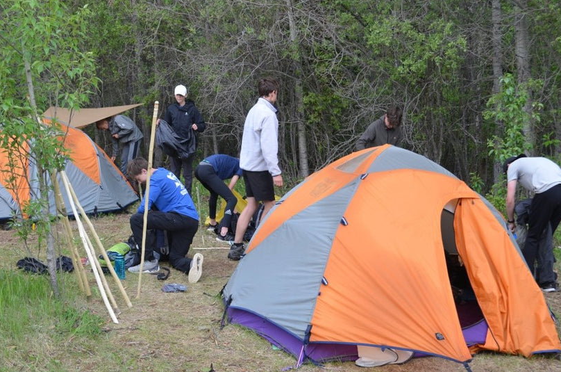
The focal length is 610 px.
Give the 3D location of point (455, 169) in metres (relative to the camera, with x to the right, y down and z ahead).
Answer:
(3.12, -0.30, 10.83)

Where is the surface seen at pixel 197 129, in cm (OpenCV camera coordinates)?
(-116, -79, 846)

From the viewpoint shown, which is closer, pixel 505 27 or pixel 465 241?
pixel 465 241

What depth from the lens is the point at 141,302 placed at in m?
5.05

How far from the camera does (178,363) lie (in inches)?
155

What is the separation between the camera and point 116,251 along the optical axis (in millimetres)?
5899

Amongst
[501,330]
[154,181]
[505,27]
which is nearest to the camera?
[501,330]

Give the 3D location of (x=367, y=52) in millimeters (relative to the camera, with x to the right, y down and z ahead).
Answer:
(1311, -2007, 9102)

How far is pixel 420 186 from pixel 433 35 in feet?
14.5

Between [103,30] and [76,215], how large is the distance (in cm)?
792

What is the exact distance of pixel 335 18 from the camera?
8.87m

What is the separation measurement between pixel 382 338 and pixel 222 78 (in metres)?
6.37

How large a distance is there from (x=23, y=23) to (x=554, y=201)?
14.7ft

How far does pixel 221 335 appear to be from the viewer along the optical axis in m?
4.38

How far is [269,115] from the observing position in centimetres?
569

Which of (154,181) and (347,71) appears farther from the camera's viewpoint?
(347,71)

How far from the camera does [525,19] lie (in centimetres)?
827

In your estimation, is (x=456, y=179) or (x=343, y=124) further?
(x=343, y=124)

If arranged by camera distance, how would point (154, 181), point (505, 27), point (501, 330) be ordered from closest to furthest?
point (501, 330)
point (154, 181)
point (505, 27)

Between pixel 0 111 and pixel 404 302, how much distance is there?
3054mm

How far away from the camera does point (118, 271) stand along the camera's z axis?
224 inches

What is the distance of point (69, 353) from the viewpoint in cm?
399

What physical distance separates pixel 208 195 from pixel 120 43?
4022mm
